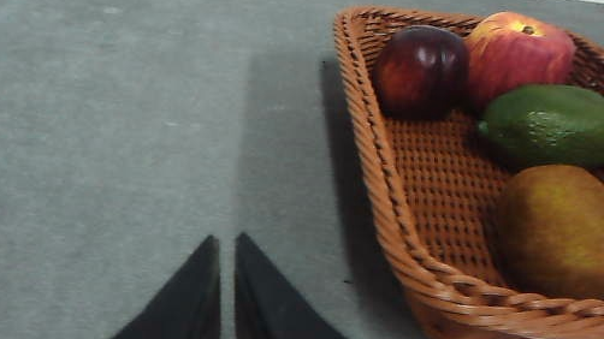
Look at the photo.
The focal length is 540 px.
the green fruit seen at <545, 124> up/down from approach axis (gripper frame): 4.3 cm down
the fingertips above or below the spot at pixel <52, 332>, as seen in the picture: above
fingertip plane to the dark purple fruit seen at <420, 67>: 24.3 cm
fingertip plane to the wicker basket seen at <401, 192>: 10.5 cm
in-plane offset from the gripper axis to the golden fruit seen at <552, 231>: 14.6 cm to the right, then 6.4 cm down
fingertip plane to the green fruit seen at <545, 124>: 19.3 cm
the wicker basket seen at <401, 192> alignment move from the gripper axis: 7.4 cm to the right, then 4.1 cm down
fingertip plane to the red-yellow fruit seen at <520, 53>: 24.4 cm
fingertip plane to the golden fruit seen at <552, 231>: 11.1 cm
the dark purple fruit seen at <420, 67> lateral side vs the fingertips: right
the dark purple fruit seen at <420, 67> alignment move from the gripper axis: 12.5 cm to the right, then 2.3 cm down
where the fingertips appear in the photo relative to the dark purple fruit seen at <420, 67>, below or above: below
